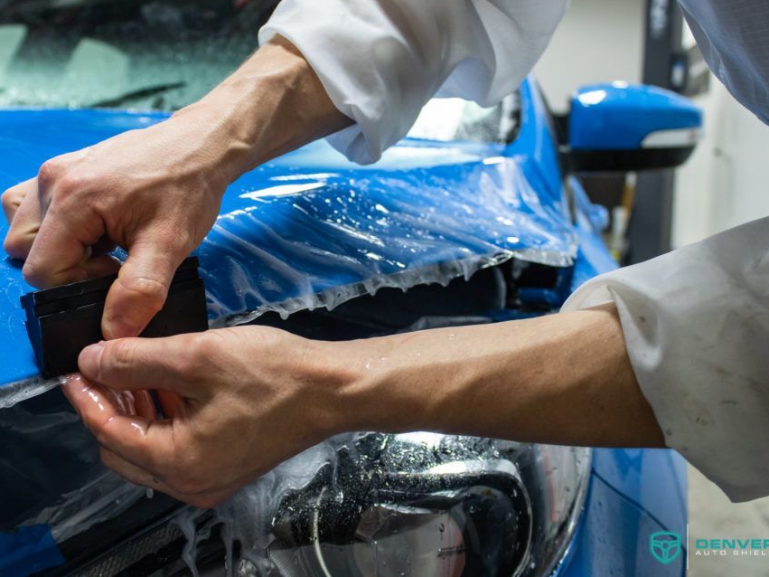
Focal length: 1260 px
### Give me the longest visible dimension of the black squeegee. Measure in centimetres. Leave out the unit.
9.3

